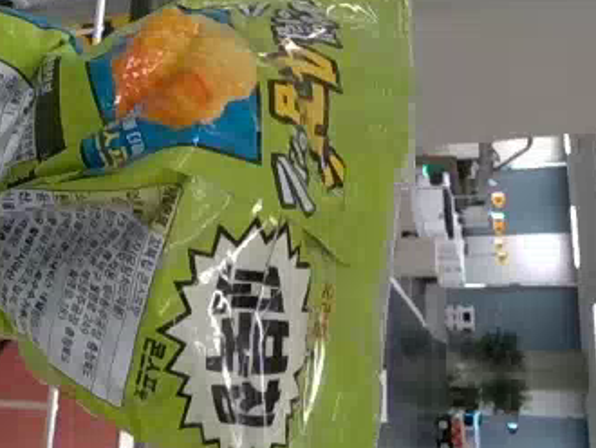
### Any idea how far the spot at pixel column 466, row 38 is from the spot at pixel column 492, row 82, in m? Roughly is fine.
The real-world distance between the spot at pixel column 466, row 38 and the spot at pixel column 492, row 82 is approximately 0.2 m.

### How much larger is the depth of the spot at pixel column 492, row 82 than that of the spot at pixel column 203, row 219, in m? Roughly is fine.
The depth of the spot at pixel column 492, row 82 exceeds that of the spot at pixel column 203, row 219 by 1.6 m.

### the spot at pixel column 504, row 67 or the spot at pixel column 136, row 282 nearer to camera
Measured from the camera, the closer of the spot at pixel column 504, row 67 and the spot at pixel column 136, row 282 is the spot at pixel column 136, row 282.

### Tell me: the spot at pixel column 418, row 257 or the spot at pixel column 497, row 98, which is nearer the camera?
Comparing the spot at pixel column 418, row 257 and the spot at pixel column 497, row 98, the smaller distance from the camera belongs to the spot at pixel column 497, row 98.

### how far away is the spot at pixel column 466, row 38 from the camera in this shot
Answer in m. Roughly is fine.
The estimated depth of the spot at pixel column 466, row 38 from the camera is 1.6 m.

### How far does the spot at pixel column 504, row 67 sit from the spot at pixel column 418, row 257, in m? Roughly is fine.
The spot at pixel column 504, row 67 lies at a distance from the spot at pixel column 418, row 257 of about 5.6 m.

